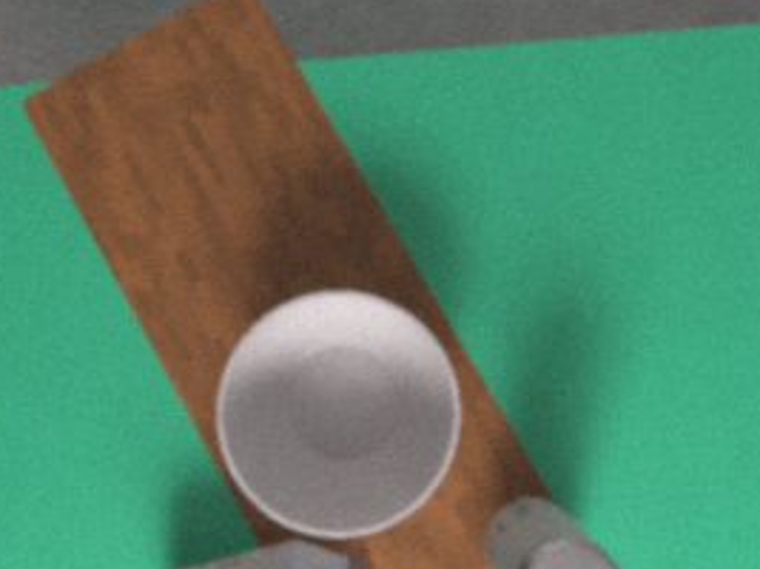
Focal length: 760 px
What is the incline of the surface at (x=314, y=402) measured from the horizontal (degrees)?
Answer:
0
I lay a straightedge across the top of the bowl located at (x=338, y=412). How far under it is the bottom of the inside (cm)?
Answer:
7.4
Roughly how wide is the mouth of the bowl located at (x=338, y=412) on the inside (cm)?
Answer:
14.8
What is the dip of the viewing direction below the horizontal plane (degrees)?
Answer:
86
